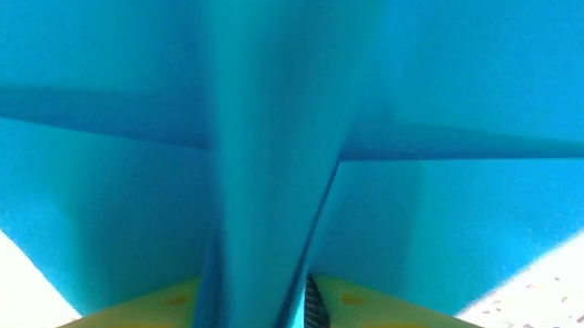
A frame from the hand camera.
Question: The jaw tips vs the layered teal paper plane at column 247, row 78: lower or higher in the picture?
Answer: lower

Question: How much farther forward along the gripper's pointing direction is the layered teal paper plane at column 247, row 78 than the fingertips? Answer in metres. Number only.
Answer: 0.007

